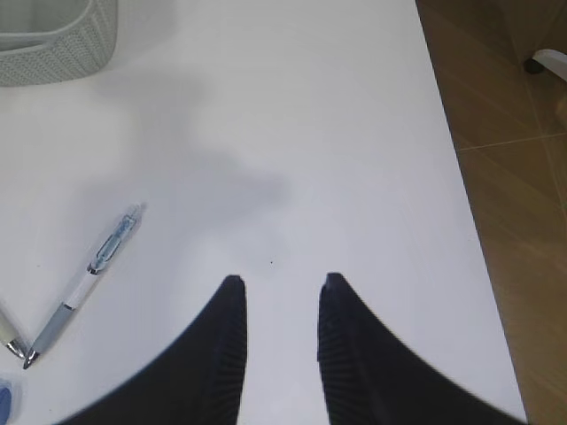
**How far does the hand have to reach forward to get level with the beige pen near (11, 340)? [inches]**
6.6

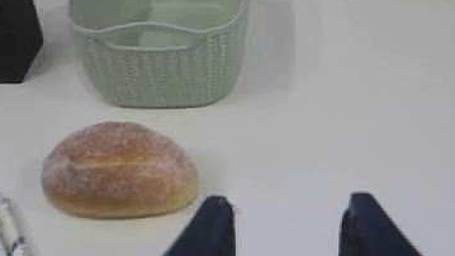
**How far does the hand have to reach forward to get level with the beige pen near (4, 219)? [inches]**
11.1

